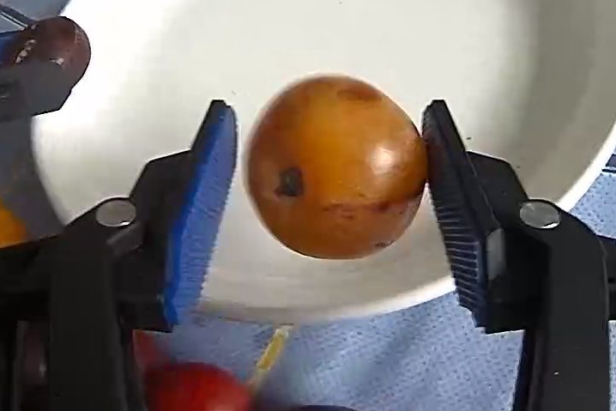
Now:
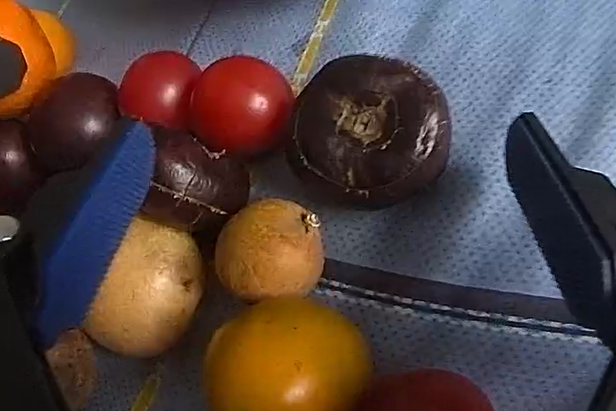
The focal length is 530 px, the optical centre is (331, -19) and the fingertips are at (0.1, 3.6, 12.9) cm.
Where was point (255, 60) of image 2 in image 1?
[216, 370]
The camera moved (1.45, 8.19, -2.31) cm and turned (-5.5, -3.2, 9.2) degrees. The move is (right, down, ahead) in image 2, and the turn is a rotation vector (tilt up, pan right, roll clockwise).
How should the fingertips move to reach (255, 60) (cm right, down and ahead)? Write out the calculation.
In image 1: (216, 370)
Lens distortion: too large to triangulate
Depth by eye: about 15.3 cm
Right of the camera = (x - centre x) * depth / focal length = (255 - 331) * 15.3 / 530 = -2.2 cm
Down from the camera = (y - centre y) * depth / focal length = (60 - (-19)) * 15.3 / 530 = 2.3 cm
From the fingertips = (right, down, depth) - fingertips = (-2.2, 2.3, 15.3) - (0.1, 3.6, 12.9) = (-2.3, -1.3, 2.4) cm
Between the fingers? no
